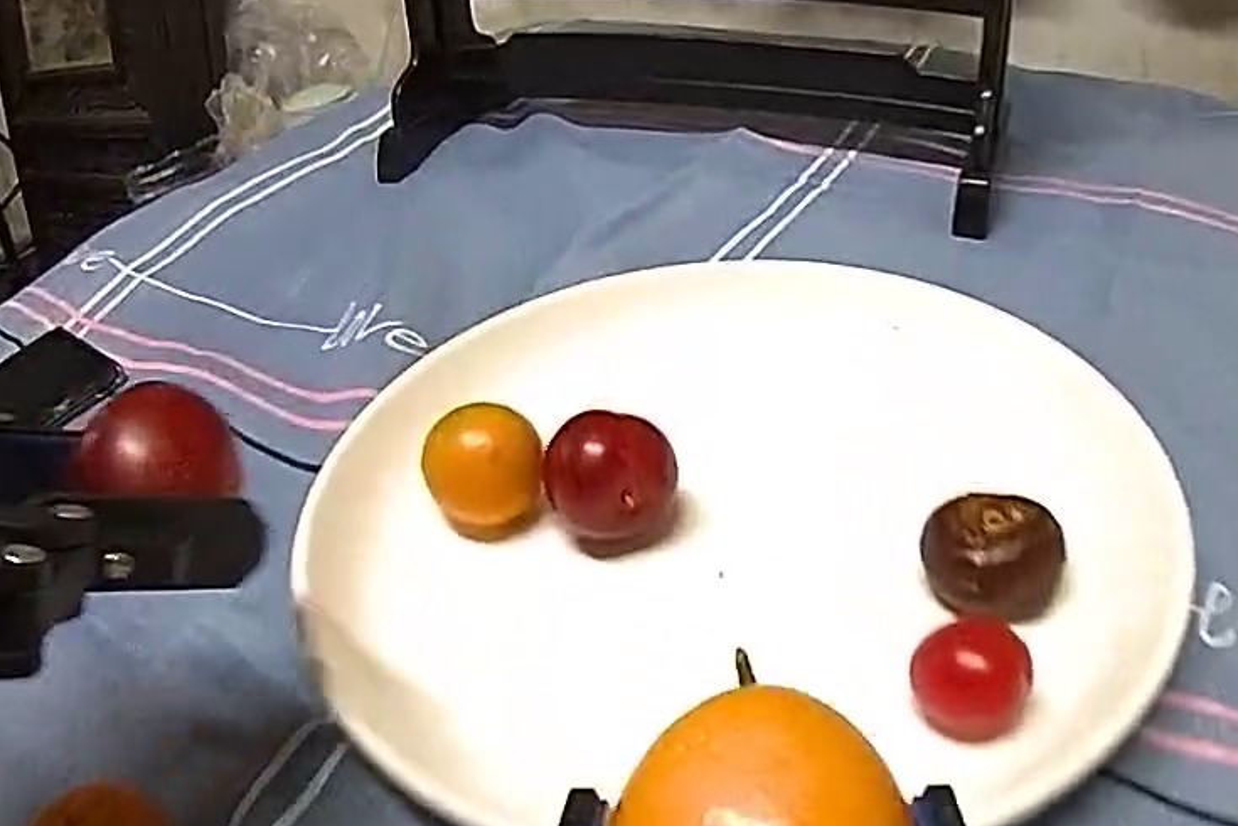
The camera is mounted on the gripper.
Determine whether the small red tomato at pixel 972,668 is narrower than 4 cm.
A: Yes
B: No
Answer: A: Yes
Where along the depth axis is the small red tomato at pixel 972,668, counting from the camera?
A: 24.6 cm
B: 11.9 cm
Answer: A: 24.6 cm
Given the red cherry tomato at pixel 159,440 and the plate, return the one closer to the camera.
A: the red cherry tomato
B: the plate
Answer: A: the red cherry tomato
